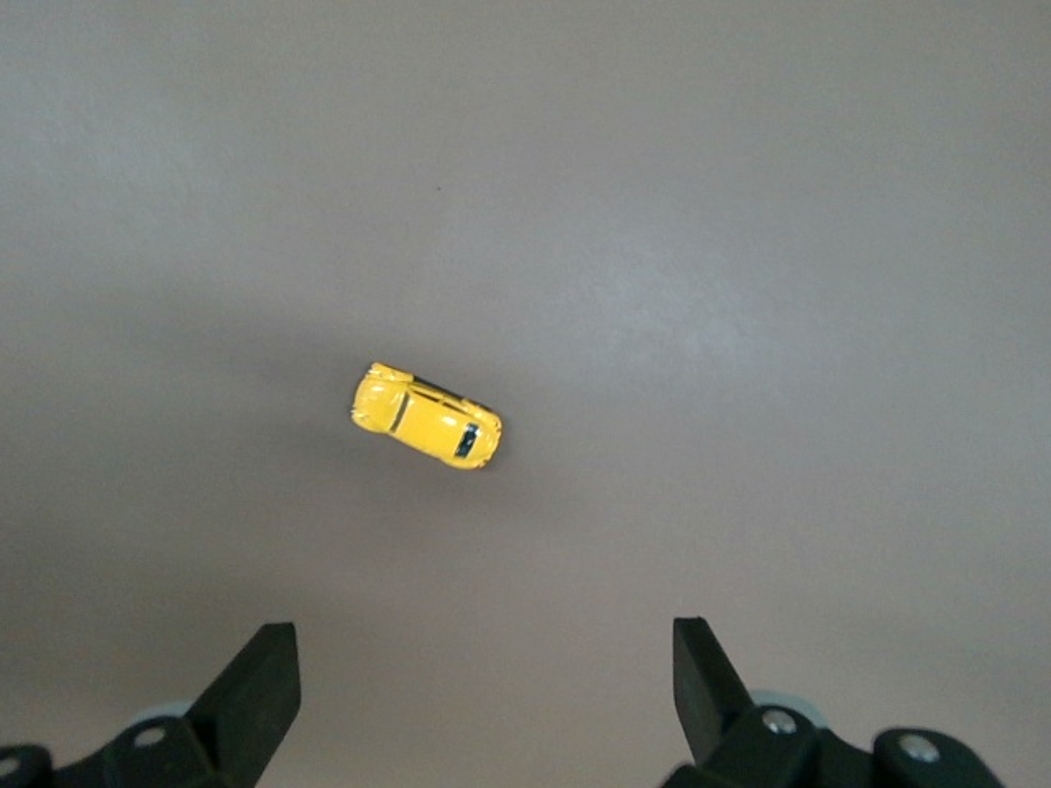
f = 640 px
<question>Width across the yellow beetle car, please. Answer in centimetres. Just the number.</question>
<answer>4.5</answer>
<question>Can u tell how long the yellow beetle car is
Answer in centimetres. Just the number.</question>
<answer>10.5</answer>
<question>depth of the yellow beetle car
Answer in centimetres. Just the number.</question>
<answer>44.0</answer>
